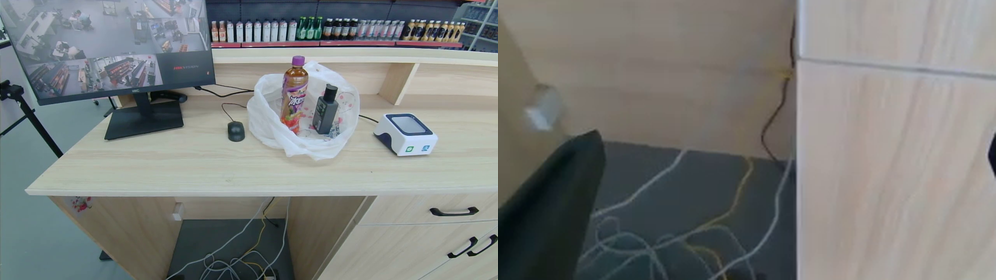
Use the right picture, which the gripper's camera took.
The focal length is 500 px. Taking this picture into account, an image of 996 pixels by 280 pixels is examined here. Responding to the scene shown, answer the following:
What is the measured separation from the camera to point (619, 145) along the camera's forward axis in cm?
151.5

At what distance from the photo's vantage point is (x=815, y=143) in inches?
18.99

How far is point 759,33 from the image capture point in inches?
42.30

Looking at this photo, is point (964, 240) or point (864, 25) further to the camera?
point (964, 240)

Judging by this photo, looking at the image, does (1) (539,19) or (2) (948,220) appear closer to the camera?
(2) (948,220)

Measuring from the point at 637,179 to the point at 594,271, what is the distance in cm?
27.9

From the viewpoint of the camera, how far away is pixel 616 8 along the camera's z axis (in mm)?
1101

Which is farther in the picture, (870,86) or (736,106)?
(736,106)

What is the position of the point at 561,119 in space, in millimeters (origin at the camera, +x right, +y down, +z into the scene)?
(-526, -56, 1461)

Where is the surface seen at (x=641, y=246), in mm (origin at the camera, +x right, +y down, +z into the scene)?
(-272, 281, 1314)

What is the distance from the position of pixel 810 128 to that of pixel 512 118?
1.050 meters

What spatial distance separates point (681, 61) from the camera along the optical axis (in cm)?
118.8

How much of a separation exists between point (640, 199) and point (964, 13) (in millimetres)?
1172

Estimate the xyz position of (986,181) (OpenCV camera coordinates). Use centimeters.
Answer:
(23.2, 4.1, 48.1)

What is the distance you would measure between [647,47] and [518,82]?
376mm

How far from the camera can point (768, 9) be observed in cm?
101.9

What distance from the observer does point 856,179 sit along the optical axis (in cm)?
52.0

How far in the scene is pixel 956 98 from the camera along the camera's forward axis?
1.313 feet

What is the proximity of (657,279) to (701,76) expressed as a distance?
1.690 ft

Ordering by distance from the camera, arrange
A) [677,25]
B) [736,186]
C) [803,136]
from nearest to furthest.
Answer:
[803,136] → [677,25] → [736,186]

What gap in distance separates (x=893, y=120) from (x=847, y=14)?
12.1 cm

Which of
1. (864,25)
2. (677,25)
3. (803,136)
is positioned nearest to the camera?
(864,25)

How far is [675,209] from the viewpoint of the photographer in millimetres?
1364
